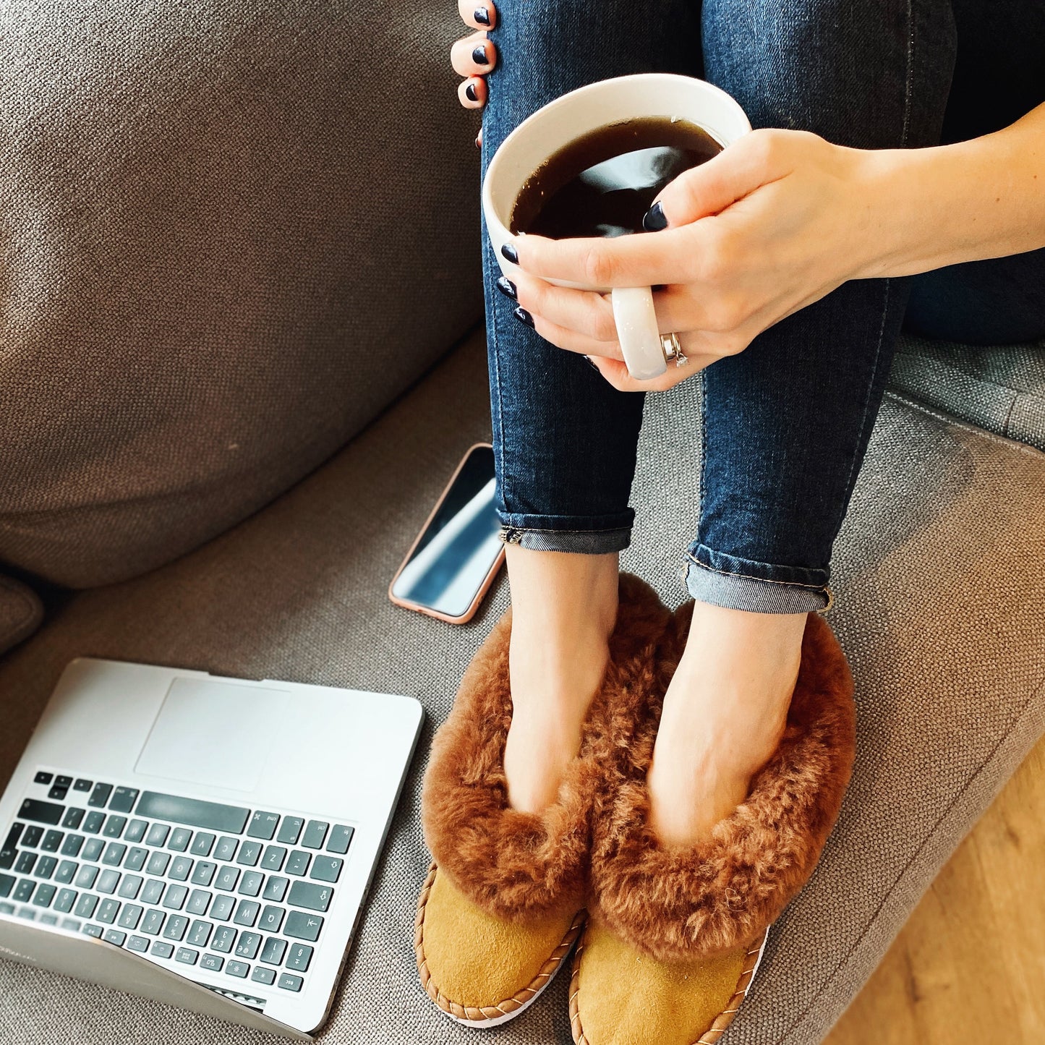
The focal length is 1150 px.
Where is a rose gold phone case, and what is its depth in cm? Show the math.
Position in the image: (418, 537)
Edge pixels: (439, 619), (472, 443)
Span in the image = sqrt((472 - 439)^2 + (619 - 443)^2) = 179 px
Actual span ≈ 12.2 cm
Depth = focal length * actual span / span in the image = 1150 * 12.2 / 179 = 78.4 cm
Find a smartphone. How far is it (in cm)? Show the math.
Position in the image: (455, 546)
Edge pixels: (431, 615), (489, 445)
Span in the image = sqrt((489 - 431)^2 + (615 - 445)^2) = 180 px
Actual span ≈ 12.6 cm
Depth = focal length * actual span / span in the image = 1150 * 12.6 / 180 = 80.5 cm
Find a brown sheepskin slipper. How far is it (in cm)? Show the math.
Position in the image: (742, 841)
Edge pixels: (629, 941), (845, 662)
Span in the image = sqrt((845 - 629)^2 + (941 - 662)^2) = 353 px
Actual span ≈ 18.6 cm
Depth = focal length * actual span / span in the image = 1150 * 18.6 / 353 = 60.6 cm
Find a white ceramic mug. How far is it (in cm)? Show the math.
Position in the image: (570, 129)
Edge pixels: (625, 77), (631, 375)
Span in the image = sqrt((631 - 625)^2 + (375 - 77)^2) = 298 px
Actual span ≈ 13.3 cm
Depth = focal length * actual span / span in the image = 1150 * 13.3 / 298 = 51.3 cm
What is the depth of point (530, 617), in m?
0.661
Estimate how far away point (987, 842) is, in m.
0.904
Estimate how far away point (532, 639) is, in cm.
66.0
